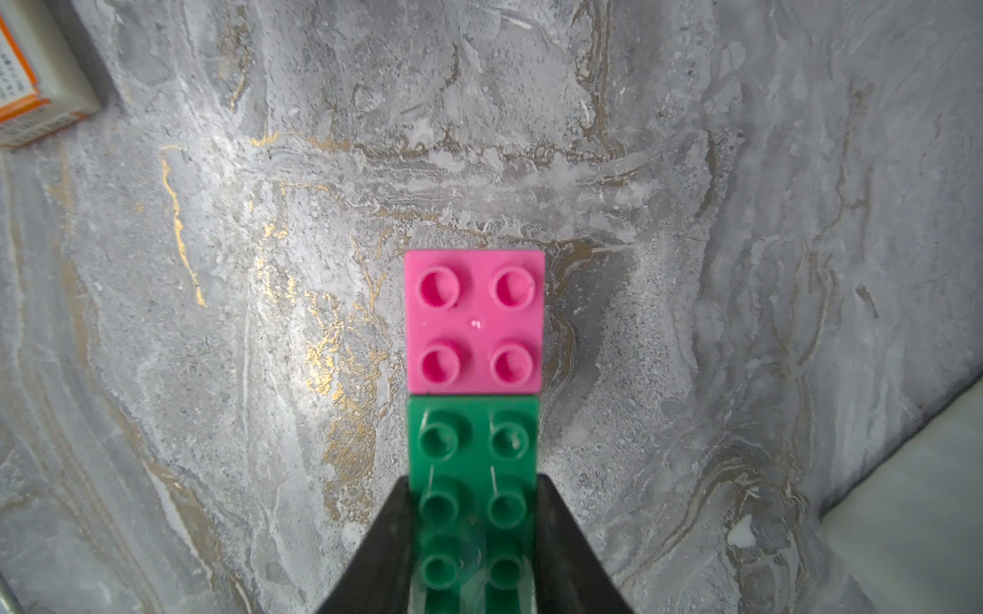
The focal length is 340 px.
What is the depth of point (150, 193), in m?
0.15
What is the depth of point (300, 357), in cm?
17.1
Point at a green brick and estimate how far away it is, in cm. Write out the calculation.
Position in the image: (472, 436)
Edge pixels: (414, 505), (534, 505)
Span in the image = 534 - 414 = 120 px
Real span ~ 2.9 cm
Depth = focal length * real span / span in the image = 340 * 2.9 / 120 = 8.2 cm
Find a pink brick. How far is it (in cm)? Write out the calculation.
Position in the image: (472, 290)
Edge pixels: (406, 321), (543, 322)
Span in the image = sqrt((543 - 406)**2 + (322 - 321)**2) = 137 px
Real span ~ 3.2 cm
Depth = focal length * real span / span in the image = 340 * 3.2 / 137 = 7.9 cm
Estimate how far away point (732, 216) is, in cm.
17.8
